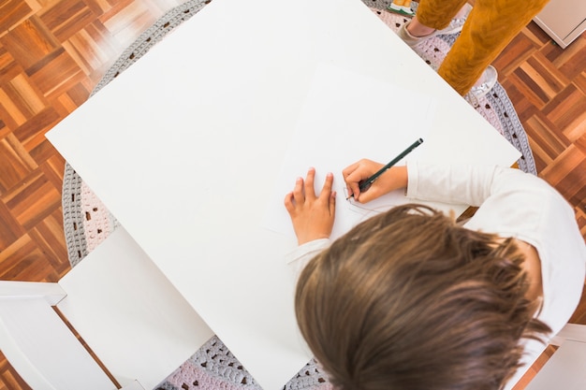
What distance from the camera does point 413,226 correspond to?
56 centimetres

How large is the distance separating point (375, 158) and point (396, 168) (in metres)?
0.04

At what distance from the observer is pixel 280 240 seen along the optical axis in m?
0.76

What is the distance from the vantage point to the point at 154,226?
2.53 ft

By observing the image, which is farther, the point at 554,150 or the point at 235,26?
the point at 554,150

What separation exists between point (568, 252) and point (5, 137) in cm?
145

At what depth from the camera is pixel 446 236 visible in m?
0.56

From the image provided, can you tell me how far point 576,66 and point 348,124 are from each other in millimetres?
1013

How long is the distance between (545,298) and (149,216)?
61 cm

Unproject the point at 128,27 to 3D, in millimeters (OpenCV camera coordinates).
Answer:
(-502, -512, 1422)

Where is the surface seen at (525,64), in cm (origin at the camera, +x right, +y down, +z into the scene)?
(70, -40, 141)

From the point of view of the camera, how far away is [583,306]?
1.29 meters

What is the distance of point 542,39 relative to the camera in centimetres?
142

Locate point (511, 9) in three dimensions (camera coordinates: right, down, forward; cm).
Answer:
(37, -31, 79)

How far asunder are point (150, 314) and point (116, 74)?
81 cm

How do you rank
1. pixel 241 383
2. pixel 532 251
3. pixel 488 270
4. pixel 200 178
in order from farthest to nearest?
pixel 241 383 > pixel 200 178 > pixel 532 251 > pixel 488 270

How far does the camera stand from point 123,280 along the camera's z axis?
90 cm

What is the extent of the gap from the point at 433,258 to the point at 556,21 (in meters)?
1.17

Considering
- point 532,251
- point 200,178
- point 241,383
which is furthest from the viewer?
point 241,383

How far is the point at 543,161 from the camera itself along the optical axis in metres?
1.37

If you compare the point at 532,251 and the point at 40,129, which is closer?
the point at 532,251

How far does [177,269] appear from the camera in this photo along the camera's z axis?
757mm

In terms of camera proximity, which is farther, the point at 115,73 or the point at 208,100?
the point at 115,73
